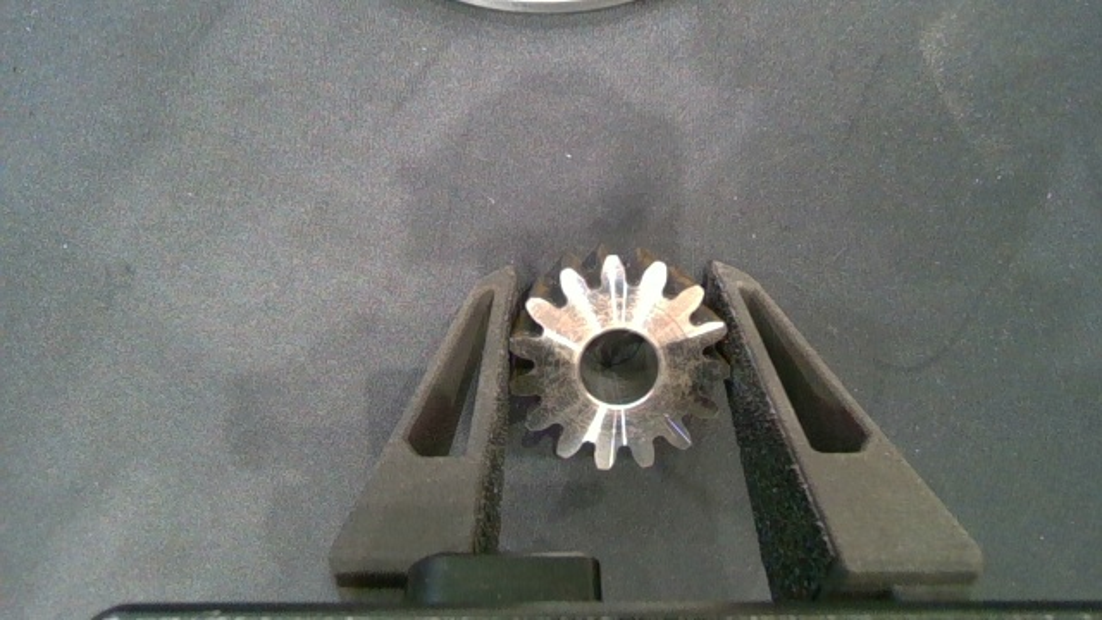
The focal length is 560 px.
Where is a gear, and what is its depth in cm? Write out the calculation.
Location: (622, 378)
Edge pixels: (524, 358), (717, 358)
Apparent span = 717 − 524 = 193 px
Actual span ≈ 3.6 cm
Distance = focal length × actual span / apparent span = 560 × 3.6 / 193 = 10.4 cm
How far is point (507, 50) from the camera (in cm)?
11.3
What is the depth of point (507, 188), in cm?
11.9
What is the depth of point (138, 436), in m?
0.134
